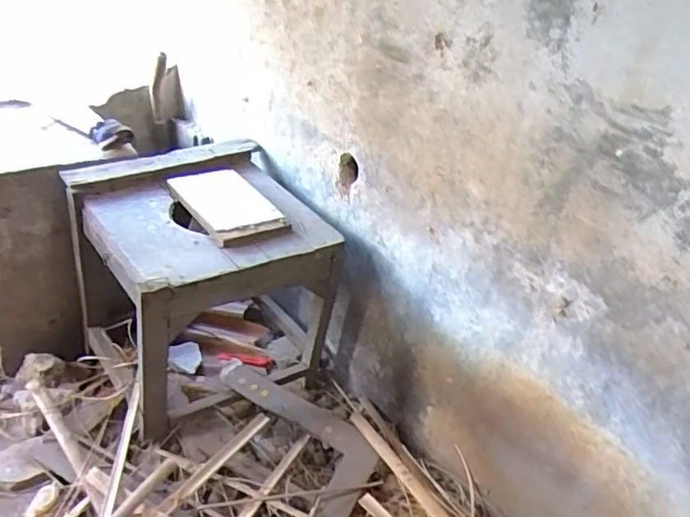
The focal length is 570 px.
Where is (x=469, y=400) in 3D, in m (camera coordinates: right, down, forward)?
(0.244, 0.278, 1.115)

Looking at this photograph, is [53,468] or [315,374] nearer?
[53,468]

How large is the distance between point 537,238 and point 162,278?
0.62 m

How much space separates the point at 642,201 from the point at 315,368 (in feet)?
2.84

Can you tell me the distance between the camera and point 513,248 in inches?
36.98

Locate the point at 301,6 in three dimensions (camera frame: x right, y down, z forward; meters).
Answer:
(-0.097, -0.566, 1.278)

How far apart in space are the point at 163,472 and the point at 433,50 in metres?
0.90

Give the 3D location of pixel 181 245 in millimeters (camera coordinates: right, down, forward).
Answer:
(-308, -24, 1075)

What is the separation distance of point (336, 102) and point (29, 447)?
2.974ft

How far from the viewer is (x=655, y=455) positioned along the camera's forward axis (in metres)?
0.83

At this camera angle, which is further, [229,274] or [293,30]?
[293,30]

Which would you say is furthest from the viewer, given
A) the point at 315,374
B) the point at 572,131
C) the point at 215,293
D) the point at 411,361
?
the point at 315,374

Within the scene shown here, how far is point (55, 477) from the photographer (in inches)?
41.63

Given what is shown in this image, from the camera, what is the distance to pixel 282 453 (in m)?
1.20

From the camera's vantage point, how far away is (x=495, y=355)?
1021 mm

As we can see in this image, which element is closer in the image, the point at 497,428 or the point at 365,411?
the point at 497,428

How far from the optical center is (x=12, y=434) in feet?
3.73

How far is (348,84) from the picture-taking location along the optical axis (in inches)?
45.80

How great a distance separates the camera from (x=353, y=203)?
3.980ft

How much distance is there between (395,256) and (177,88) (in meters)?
0.95

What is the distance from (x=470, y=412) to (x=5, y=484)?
879 millimetres

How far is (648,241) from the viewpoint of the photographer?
754 millimetres

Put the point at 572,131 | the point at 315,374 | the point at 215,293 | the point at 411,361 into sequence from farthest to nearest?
the point at 315,374
the point at 411,361
the point at 215,293
the point at 572,131
